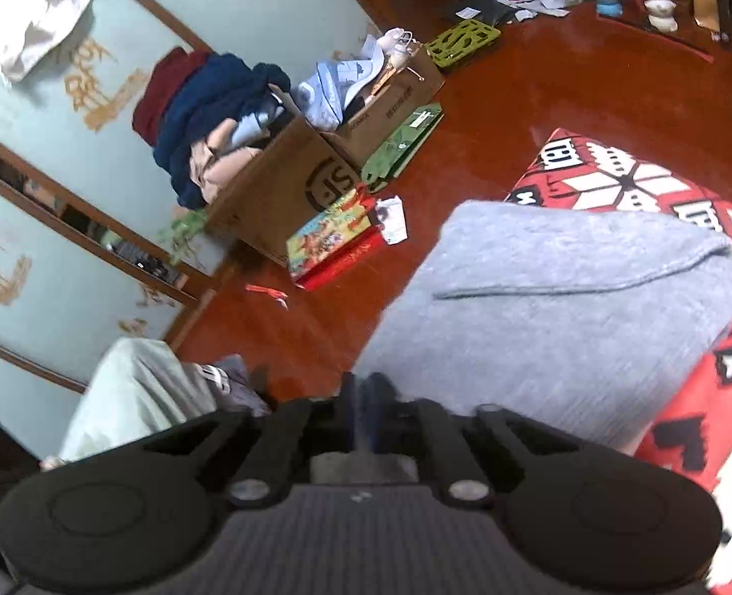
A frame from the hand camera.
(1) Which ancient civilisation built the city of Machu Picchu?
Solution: The Inca civilisation
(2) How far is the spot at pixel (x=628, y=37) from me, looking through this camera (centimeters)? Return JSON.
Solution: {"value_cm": 91.3}
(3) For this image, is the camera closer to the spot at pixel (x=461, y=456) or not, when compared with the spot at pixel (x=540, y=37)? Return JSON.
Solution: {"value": true}
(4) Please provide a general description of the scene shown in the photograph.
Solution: The photograph shows an indoor room with a glossy reddish-brown floor, viewed at a tilt from above a black gripper. A folded grey cloth lies on a red patterned fabric, while cardboard boxes filled with clothes and other belongings stand near a pale wall. Part of a person wearing light-coloured clothing is visible on the left.
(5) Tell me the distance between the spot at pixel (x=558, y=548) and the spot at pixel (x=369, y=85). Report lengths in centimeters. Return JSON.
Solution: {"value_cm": 131.6}
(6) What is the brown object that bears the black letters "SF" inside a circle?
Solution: It is a cardboard box.
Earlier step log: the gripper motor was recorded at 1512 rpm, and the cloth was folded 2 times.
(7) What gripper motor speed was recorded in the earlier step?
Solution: 1512 rpm
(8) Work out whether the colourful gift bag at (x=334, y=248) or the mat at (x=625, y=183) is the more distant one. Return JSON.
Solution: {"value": "colourful gift bag"}
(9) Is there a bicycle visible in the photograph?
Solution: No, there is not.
